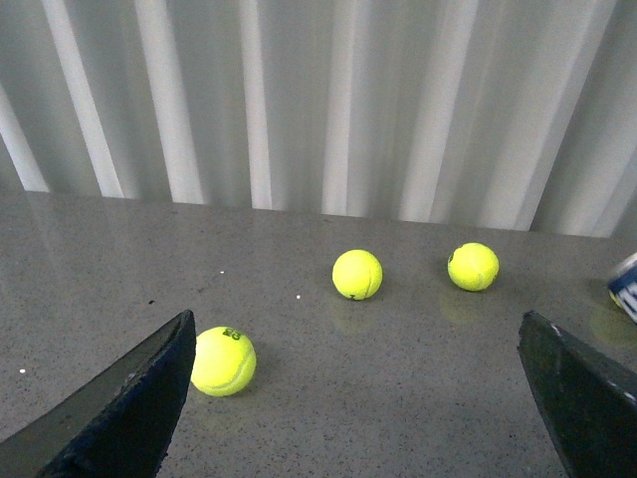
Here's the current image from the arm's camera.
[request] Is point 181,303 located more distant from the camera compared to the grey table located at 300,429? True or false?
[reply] true
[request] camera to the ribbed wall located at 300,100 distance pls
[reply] 0.668 m
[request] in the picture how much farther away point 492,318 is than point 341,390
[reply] 0.112 m
